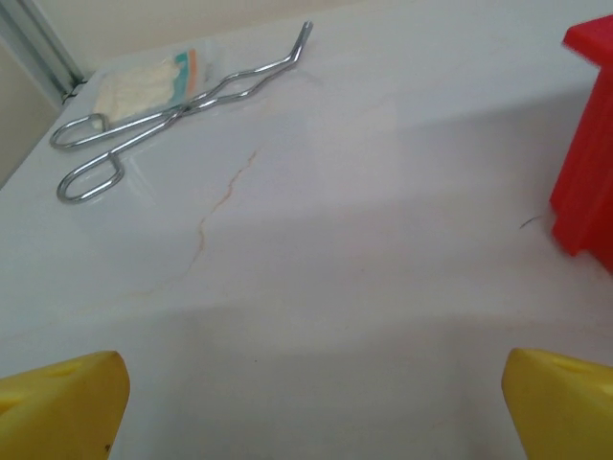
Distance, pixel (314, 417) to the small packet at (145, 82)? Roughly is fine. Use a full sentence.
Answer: Pixel (314, 417) and the small packet at (145, 82) sit about 32 centimetres from each other.
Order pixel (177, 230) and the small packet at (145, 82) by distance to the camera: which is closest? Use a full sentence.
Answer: Of pixel (177, 230) and the small packet at (145, 82), the one in front from the camera's view is pixel (177, 230).
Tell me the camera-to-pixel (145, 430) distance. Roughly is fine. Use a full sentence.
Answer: Pixel (145, 430) appears at a camera distance of 14 centimetres.
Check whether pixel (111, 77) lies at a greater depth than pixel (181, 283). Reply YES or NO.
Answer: YES
